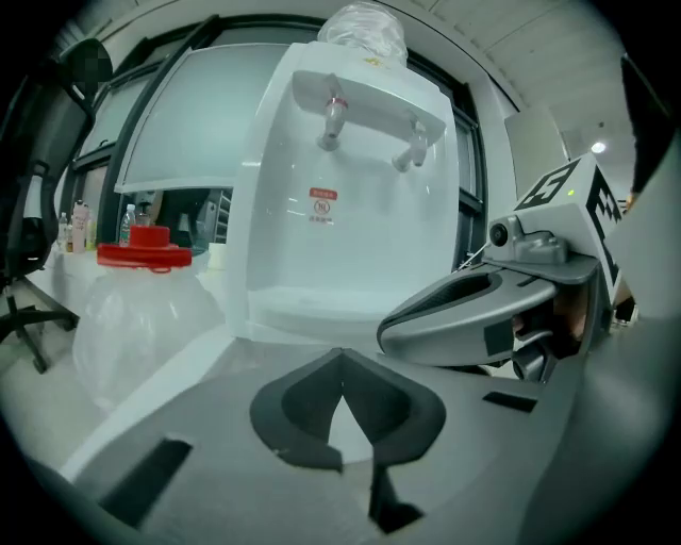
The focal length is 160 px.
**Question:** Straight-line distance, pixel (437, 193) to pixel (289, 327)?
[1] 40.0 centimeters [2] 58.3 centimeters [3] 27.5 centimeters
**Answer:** 3

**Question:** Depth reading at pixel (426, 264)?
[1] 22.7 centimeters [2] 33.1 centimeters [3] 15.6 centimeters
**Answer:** 1

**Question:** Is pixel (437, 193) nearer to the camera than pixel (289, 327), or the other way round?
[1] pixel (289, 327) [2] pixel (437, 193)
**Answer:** 1

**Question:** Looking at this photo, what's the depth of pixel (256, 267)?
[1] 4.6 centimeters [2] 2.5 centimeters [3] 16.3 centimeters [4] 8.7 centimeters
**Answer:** 3

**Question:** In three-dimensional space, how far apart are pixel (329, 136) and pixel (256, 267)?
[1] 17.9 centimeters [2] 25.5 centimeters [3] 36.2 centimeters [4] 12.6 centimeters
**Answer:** 1

